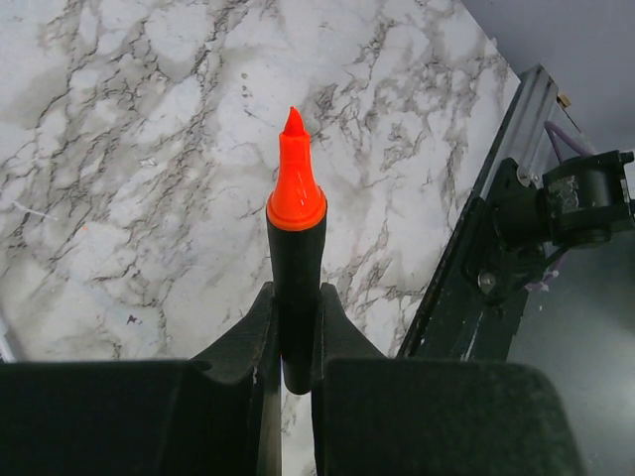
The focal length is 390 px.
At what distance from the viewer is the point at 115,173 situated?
27.6 cm

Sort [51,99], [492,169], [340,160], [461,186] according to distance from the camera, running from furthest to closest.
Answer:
[492,169], [461,186], [340,160], [51,99]

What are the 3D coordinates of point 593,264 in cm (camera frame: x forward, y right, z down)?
(59.3, 42.1, 3.3)

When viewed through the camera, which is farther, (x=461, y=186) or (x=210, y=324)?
(x=461, y=186)

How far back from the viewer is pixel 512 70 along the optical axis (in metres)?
0.631

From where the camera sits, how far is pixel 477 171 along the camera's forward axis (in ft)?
1.624

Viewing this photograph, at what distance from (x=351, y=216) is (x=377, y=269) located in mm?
57

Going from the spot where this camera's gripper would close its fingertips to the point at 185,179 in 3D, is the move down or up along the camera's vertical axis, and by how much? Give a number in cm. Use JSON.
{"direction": "up", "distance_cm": 6.8}

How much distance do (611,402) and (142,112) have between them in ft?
2.249

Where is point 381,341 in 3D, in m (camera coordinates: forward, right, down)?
(0.368, 0.057, 0.093)

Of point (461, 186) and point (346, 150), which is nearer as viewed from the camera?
point (346, 150)

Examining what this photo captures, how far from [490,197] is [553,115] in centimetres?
25.6

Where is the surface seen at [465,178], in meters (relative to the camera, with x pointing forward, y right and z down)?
(0.479, 0.179, -0.079)

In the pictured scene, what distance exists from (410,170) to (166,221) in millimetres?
266

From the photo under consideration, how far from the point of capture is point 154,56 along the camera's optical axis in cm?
30.7

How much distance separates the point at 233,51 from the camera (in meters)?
0.345

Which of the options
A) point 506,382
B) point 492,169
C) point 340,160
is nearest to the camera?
point 506,382

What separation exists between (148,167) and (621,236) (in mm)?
744

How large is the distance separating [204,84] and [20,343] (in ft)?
0.756

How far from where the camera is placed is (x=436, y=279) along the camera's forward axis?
1.384ft

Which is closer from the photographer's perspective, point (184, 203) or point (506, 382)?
point (506, 382)

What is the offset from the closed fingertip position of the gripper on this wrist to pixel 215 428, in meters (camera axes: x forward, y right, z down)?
(-0.101, -0.006, 0.004)

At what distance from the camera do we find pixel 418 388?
0.032 metres

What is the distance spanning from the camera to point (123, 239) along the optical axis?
0.888 feet

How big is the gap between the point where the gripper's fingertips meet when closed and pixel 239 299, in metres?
0.168

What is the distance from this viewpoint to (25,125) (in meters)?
0.253

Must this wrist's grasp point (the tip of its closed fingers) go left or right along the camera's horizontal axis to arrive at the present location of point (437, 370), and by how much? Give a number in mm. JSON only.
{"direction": "right", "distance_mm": 17}
